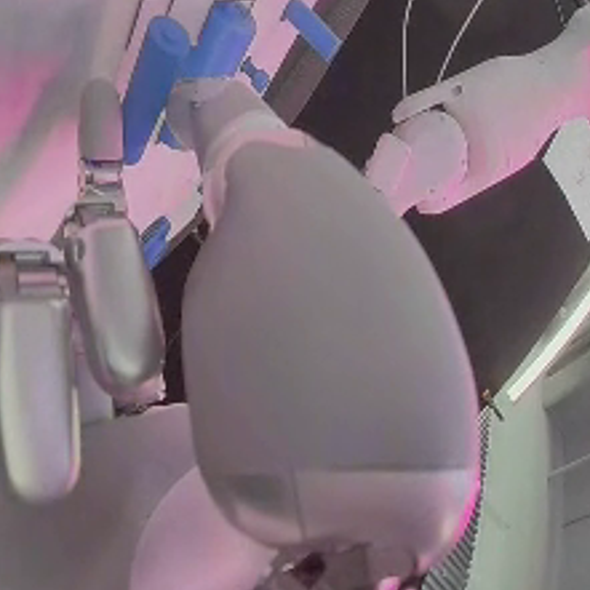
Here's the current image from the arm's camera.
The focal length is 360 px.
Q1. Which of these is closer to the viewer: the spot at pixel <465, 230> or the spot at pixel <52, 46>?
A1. spot at pixel <52, 46>

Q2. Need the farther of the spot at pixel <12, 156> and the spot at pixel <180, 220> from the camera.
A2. spot at pixel <180, 220>

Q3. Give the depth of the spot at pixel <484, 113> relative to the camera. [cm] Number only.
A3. 36.1

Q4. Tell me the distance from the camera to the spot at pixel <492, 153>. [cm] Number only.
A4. 36.9

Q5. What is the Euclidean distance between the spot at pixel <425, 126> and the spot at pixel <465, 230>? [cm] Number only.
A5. 79.9

